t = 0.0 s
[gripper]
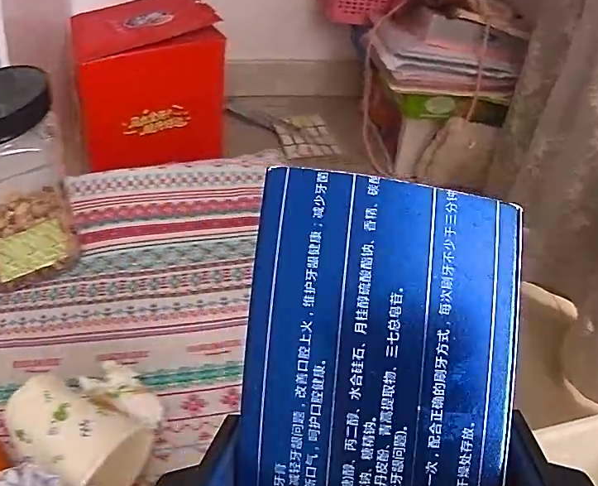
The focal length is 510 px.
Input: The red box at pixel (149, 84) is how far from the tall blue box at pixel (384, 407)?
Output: About 0.819 m
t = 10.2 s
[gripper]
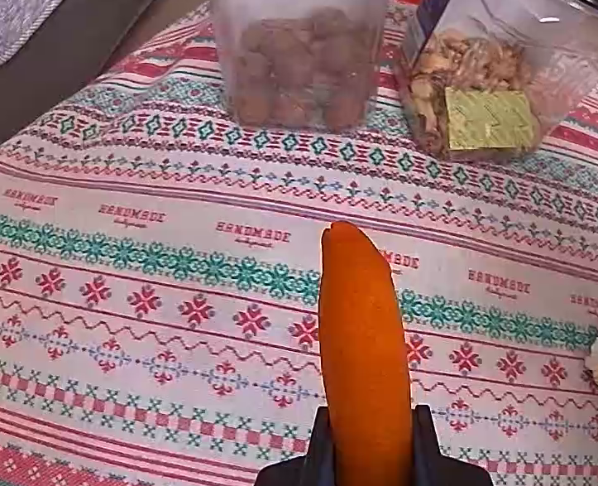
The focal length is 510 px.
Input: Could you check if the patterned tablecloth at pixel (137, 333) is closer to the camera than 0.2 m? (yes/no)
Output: No
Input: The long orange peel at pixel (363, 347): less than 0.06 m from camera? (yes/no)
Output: No
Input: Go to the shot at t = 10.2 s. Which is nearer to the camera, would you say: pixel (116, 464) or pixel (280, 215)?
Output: Pixel (116, 464)
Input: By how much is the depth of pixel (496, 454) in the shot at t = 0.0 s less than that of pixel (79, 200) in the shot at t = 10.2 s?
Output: 0.188 m
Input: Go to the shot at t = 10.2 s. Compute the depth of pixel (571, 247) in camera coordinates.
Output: About 0.290 m
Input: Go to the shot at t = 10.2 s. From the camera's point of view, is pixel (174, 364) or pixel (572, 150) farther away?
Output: Pixel (572, 150)
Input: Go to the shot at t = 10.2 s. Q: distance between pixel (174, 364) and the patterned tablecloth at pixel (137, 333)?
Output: About 0.026 m
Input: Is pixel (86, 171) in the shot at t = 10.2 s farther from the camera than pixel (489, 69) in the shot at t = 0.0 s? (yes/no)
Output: No
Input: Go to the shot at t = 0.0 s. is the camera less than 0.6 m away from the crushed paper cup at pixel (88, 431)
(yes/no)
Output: Yes
